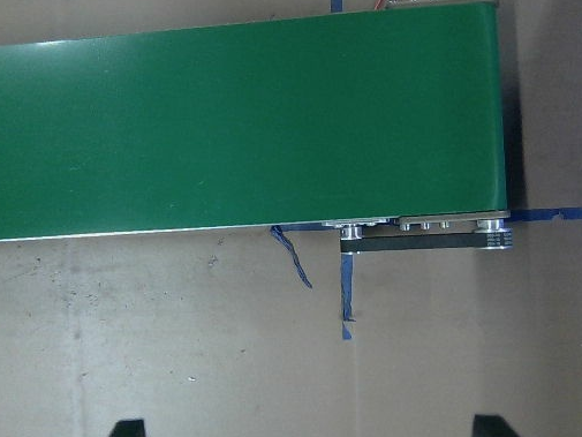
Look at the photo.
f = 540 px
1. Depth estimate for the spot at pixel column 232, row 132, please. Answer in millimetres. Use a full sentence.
From the viewpoint of this photo, the spot at pixel column 232, row 132 is 398 mm away.
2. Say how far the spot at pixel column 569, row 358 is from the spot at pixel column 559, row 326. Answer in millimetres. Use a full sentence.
Measured point to point, the spot at pixel column 569, row 358 and the spot at pixel column 559, row 326 are 28 mm apart.
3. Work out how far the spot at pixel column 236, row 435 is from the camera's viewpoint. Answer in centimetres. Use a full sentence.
In camera coordinates, the spot at pixel column 236, row 435 has a depth of 47.0 cm.
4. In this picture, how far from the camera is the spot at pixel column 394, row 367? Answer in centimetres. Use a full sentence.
Along the camera's viewing axis, the spot at pixel column 394, row 367 is 46.6 cm out.
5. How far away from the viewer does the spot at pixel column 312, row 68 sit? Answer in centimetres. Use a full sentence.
The spot at pixel column 312, row 68 has a depth from the camera of 39.7 cm.
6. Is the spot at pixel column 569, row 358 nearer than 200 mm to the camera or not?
no
